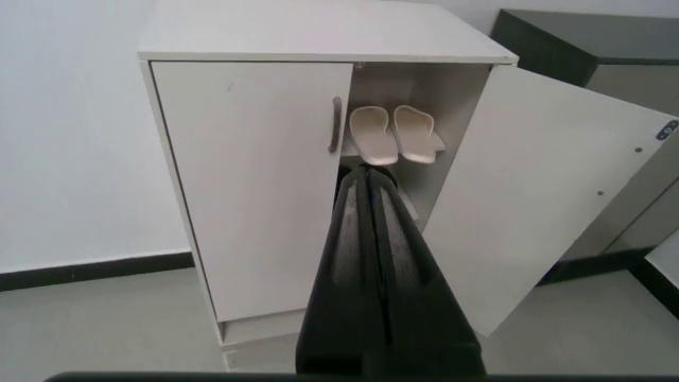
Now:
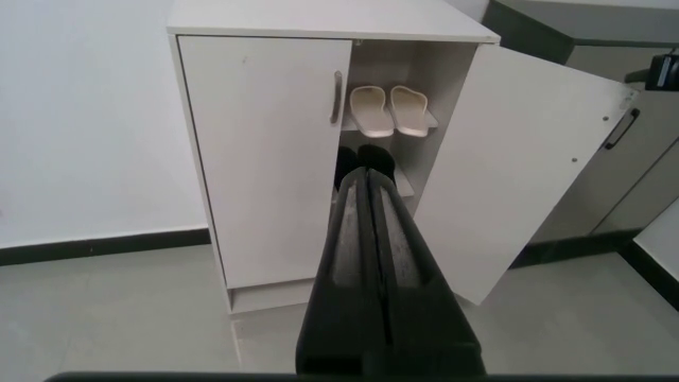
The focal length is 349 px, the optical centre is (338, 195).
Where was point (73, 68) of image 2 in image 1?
[45, 87]
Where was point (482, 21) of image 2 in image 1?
[493, 35]
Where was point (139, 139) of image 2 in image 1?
[121, 161]
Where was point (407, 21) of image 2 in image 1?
[415, 40]
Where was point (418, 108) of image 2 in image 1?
[424, 130]
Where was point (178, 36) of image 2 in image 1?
[152, 62]
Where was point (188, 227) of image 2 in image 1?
[177, 250]
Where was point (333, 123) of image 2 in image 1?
[332, 152]
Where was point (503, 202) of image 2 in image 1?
[517, 232]
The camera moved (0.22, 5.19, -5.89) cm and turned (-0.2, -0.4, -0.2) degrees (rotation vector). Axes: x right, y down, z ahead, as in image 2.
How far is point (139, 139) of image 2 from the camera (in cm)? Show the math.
In image 1: (121, 161)
Lens distortion: small
Corrected for the turn = (121, 161) rotated by (0.2, 0.4, 0.2) degrees = (124, 159)
Parallax in y = 159 - 139 = 20 px
Pixels from centre = 159 - 195 = -36 px
Depth = (focal length * move down - pixels from centre * move ahead) / parallax = (349 * 5.19 - (-36) * (-5.89)) / 20 = (1811.31 - 212.04) / 20 = 1599.27 / 20 = 80.0 cm
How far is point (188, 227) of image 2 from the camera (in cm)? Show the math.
In image 1: (177, 250)
Lens distortion: small
Corrected for the turn = (177, 250) rotated by (0.2, 0.4, 0.2) degrees = (180, 248)
Parallax in y = 248 - 227 = 21 px
Pixels from centre = 248 - 195 = 53 px
Depth = (focal length * move down - pixels from centre * move ahead) / parallax = (349 * 5.19 - 53 * (-5.89)) / 21 = (1811.31 - (-312.17)) / 21 = 2123.48 / 21 = 101.1 cm
